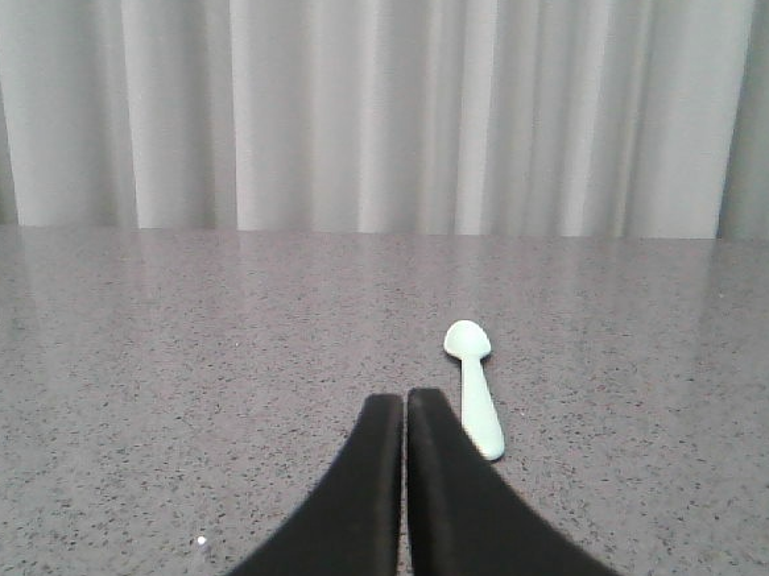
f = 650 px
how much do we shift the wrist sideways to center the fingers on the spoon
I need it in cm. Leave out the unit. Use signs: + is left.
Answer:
-5.2
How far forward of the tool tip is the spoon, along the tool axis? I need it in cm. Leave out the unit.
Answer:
30.2
